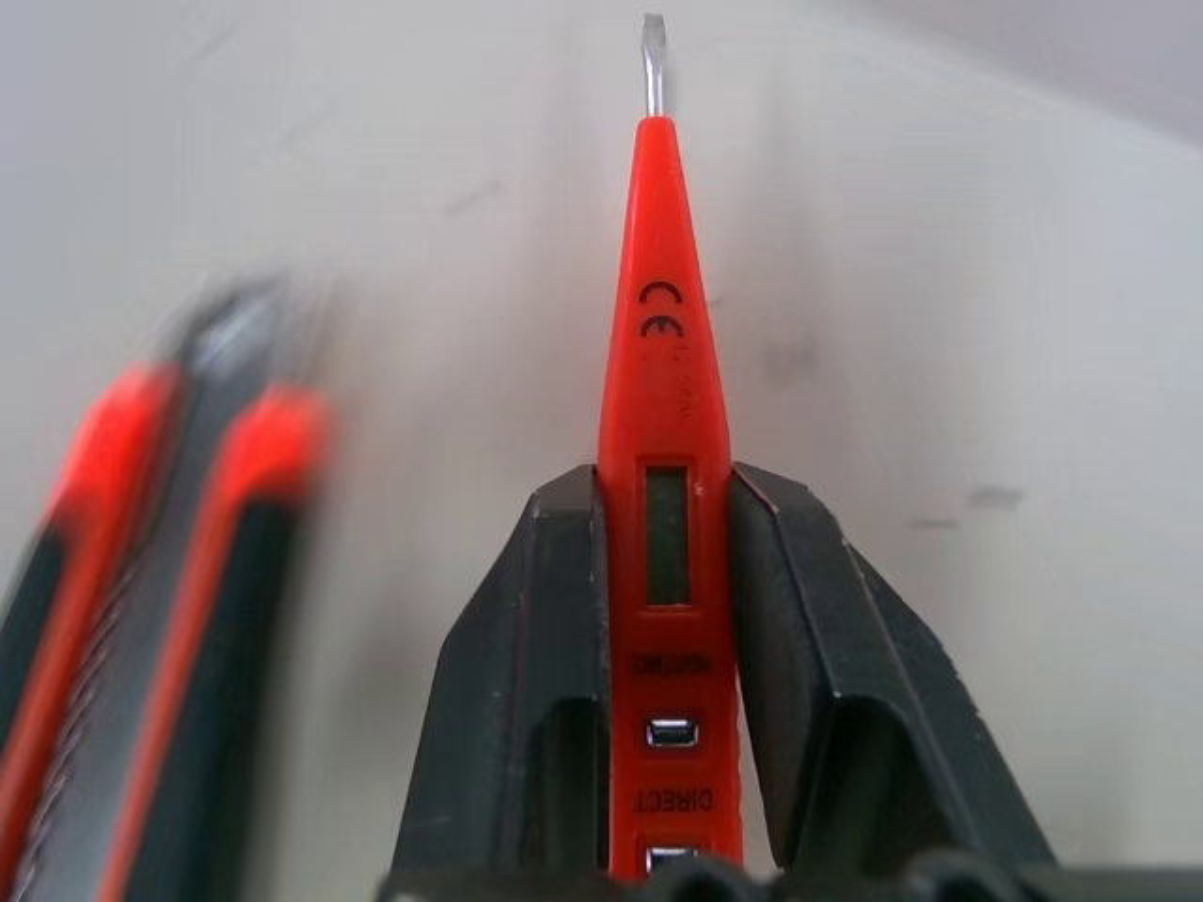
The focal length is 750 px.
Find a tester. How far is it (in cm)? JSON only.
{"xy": [662, 431], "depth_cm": 8.8}
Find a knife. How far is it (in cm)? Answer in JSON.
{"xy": [158, 619], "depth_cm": 9.5}
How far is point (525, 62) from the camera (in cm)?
13.3
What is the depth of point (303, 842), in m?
0.096
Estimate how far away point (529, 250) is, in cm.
12.1
